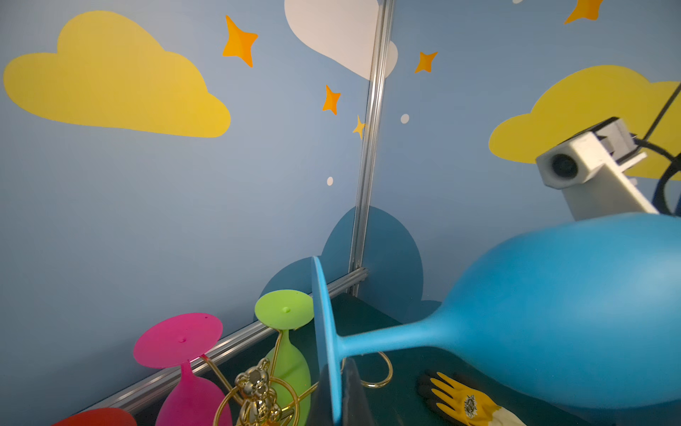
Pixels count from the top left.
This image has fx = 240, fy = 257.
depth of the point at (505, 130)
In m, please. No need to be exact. 0.56 m
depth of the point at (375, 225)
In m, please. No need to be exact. 0.84 m
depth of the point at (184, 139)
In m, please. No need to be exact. 0.40 m
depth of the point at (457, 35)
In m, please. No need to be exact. 0.58 m
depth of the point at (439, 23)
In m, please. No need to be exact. 0.60 m
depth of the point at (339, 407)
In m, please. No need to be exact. 0.07 m
